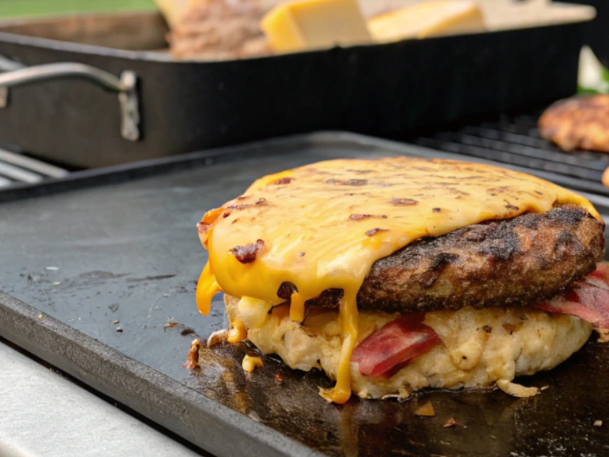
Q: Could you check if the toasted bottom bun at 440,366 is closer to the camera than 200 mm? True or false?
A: False
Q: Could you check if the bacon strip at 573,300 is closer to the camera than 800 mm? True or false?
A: True
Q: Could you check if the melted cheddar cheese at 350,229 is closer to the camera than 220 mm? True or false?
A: False
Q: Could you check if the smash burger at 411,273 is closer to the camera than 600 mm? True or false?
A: True
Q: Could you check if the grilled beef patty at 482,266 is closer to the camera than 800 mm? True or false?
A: True
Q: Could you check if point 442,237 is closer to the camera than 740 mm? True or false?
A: True
